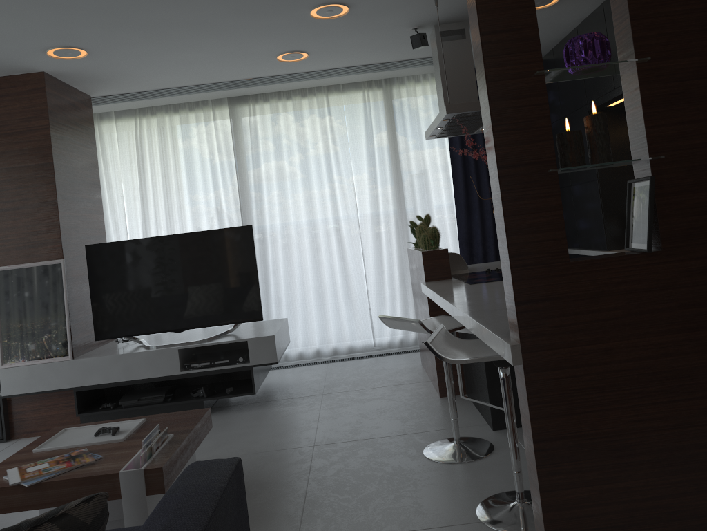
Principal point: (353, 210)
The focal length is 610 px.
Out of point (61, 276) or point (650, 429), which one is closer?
point (650, 429)

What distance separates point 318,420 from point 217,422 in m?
0.74

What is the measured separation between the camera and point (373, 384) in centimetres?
455

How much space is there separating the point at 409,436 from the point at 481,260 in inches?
105

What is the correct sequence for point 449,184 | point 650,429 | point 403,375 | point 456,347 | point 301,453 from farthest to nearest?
1. point 449,184
2. point 403,375
3. point 301,453
4. point 456,347
5. point 650,429

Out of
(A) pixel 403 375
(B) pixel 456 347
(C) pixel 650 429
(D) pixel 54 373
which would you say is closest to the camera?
(C) pixel 650 429

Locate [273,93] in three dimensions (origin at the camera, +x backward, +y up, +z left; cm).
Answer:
(-583, 112, 76)

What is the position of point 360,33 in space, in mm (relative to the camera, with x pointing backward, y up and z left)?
(-4374, 1271, -52)

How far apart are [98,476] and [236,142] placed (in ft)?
12.7

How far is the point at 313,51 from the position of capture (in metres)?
4.66

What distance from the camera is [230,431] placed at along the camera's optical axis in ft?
12.5

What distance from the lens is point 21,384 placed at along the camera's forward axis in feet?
13.8

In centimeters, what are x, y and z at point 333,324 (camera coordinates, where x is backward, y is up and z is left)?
(-579, -108, 19)

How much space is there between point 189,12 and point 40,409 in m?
2.91

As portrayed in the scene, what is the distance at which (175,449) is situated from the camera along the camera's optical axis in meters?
2.53

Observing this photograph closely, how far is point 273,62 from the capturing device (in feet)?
15.8

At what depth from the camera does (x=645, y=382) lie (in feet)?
5.84

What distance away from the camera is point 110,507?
2719mm

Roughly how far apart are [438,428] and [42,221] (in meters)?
3.04

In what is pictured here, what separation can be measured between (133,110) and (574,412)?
5.18m

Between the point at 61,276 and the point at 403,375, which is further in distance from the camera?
the point at 403,375

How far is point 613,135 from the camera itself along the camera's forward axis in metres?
4.79

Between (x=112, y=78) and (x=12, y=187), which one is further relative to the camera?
(x=112, y=78)
